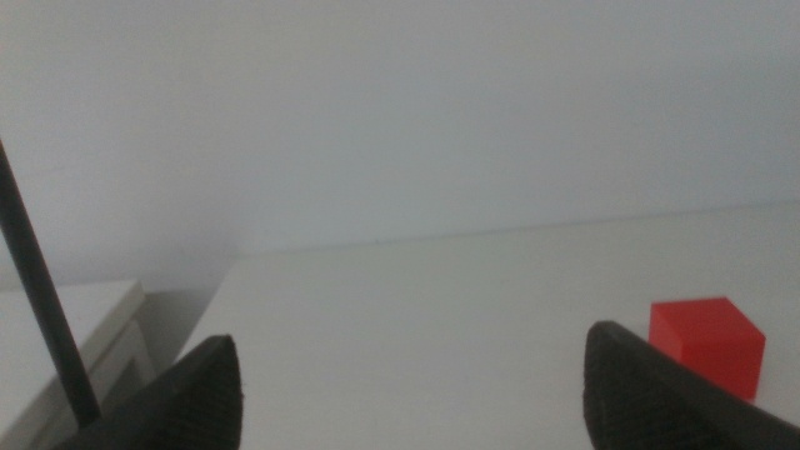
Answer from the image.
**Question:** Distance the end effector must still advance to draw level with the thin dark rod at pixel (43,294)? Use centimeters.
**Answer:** In the pointing direction, the distance still to close between the jaws and the thin dark rod at pixel (43,294) is 29.3 centimeters.

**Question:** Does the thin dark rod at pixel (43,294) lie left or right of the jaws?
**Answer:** The side of the gripper that the thin dark rod at pixel (43,294) is on is the left.

